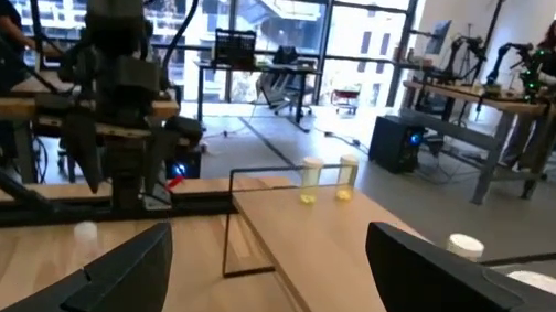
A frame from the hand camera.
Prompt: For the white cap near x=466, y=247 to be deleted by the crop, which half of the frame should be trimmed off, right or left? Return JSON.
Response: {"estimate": "right"}

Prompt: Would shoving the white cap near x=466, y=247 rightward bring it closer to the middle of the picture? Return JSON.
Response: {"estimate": "no"}

